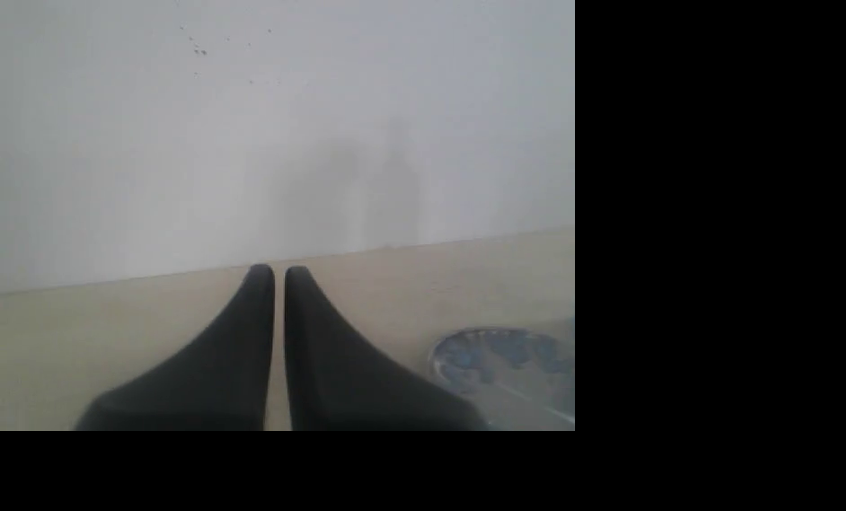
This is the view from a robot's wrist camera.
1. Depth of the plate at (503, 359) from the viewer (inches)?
Maybe 18.8 inches.
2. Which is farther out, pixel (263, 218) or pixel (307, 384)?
pixel (263, 218)
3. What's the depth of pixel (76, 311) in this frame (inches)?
Depth: 23.8 inches.
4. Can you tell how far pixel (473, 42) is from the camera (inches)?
About 25.6 inches from the camera.
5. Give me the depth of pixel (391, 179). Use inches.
Roughly 27.7 inches.
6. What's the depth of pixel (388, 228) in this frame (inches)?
About 28.9 inches from the camera.
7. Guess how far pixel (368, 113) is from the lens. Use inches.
The depth is 25.9 inches.
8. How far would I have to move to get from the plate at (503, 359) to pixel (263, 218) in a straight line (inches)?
That's roughly 14.3 inches.
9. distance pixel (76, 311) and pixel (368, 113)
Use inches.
roughly 19.5 inches
